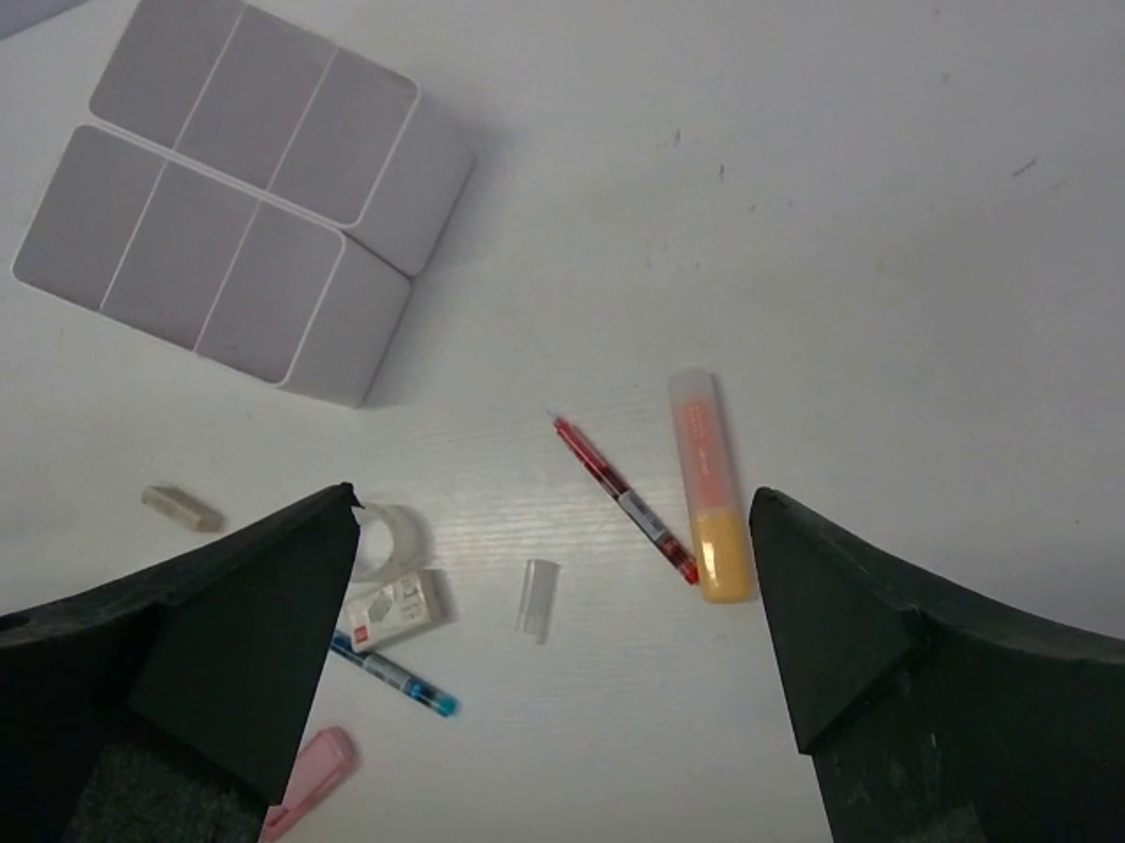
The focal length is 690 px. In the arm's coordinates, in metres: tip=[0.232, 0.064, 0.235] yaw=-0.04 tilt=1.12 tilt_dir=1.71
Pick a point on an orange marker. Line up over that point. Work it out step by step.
Orange marker: at (721, 536)
Spot straight below the gripper: (716, 541)
Gap right in the image: about 0.002 m
Gap up in the image: about 0.003 m
Image right, in the arm's axes = (cos(yaw), sin(yaw)) = (cos(-0.04), sin(-0.04)) = (0.999, -0.040)
Image up, in the arm's axes = (-sin(yaw), cos(yaw)) = (0.040, 0.999)
Move = gap right * image right + gap up * image up = 0.002 * (0.999, -0.040) + 0.003 * (0.040, 0.999) = (0.002, 0.003) m
New position = tip + move = (0.232, 0.064) + (0.002, 0.003) = (0.234, 0.067) m
Length of the move = sqrt(0.002^2 + 0.003^2) = 0.004 m
Lined up to begin with (within 0.02 m)? 0.004 < 0.02, so yes
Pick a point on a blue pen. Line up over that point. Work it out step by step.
Blue pen: at (377, 666)
Spot straight below the gripper: (716, 541)
Gap right in the image: about -0.196 m
Gap up in the image: about -0.068 m
Image right, in the arm's axes = (cos(yaw), sin(yaw)) = (cos(-0.04), sin(-0.04)) = (0.999, -0.040)
Image up, in the arm's axes = (-sin(yaw), cos(yaw)) = (0.040, 0.999)
Move = gap right * image right + gap up * image up = -0.196 * (0.999, -0.040) + (-0.068) * (0.040, 0.999) = (-0.199, -0.060) m
New position = tip + move = (0.232, 0.064) + (-0.199, -0.060) = (0.033, 0.004) m
Length of the move = sqrt((-0.199)^2 + (-0.060)^2) = 0.208 m
Lined up to begin with (within 0.02 m)? 0.208 >= 0.02, so no
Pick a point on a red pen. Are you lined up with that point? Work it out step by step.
Red pen: at (610, 482)
Spot straight below the gripper: (716, 541)
Gap right in the image: about -0.056 m
Gap up in the image: about 0.033 m
Image right, in the arm's axes = (cos(yaw), sin(yaw)) = (cos(-0.04), sin(-0.04)) = (0.999, -0.040)
Image up, in the arm's axes = (-sin(yaw), cos(yaw)) = (0.040, 0.999)
Move = gap right * image right + gap up * image up = -0.056 * (0.999, -0.040) + 0.033 * (0.040, 0.999) = (-0.055, 0.035) m
New position = tip + move = (0.232, 0.064) + (-0.055, 0.035) = (0.177, 0.099) m
Length of the move = sqrt((-0.055)^2 + 0.035^2) = 0.065 m
Lined up (within 0.02 m)? 0.065 >= 0.02, so no
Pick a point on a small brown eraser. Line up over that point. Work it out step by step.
Small brown eraser: at (169, 501)
Spot straight below the gripper: (716, 541)
Gap right in the image: about -0.354 m
Gap up in the image: about 0.029 m
Image right, in the arm's axes = (cos(yaw), sin(yaw)) = (cos(-0.04), sin(-0.04)) = (0.999, -0.040)
Image up, in the arm's axes = (-sin(yaw), cos(yaw)) = (0.040, 0.999)
Move = gap right * image right + gap up * image up = -0.354 * (0.999, -0.040) + 0.029 * (0.040, 0.999) = (-0.352, 0.043) m
New position = tip + move = (0.232, 0.064) + (-0.352, 0.043) = (-0.120, 0.107) m
Length of the move = sqrt((-0.352)^2 + 0.043^2) = 0.355 m
Lined up to begin with (within 0.02 m)? 0.355 >= 0.02, so no
